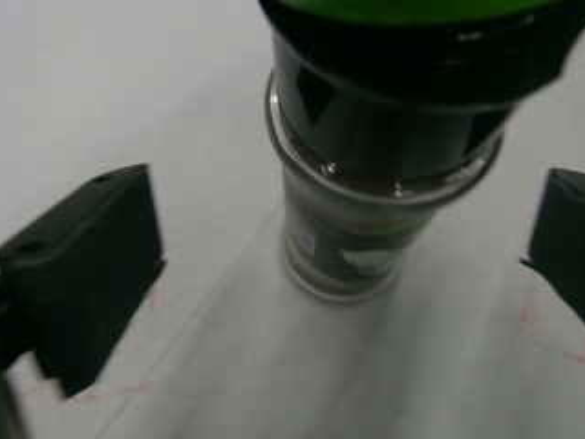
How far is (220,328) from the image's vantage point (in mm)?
128

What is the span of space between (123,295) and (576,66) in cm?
21.1

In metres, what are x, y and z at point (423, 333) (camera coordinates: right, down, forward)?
(0.043, 0.037, 0.127)

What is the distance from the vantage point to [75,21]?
185 millimetres

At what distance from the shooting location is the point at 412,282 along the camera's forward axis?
0.438 ft

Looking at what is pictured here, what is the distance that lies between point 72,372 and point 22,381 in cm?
7.3

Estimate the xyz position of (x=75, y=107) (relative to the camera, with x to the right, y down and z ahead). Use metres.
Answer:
(-0.086, -0.045, 0.165)

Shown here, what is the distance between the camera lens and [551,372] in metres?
0.12

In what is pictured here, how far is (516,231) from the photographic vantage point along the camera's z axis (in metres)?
0.14

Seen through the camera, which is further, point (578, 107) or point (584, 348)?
point (578, 107)

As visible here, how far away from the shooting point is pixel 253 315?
0.426 ft

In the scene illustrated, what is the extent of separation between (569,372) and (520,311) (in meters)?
0.02

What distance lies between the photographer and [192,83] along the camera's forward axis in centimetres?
17.0

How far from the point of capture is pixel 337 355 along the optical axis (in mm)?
124

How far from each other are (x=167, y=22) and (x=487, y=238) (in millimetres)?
167

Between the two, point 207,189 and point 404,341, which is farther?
point 207,189
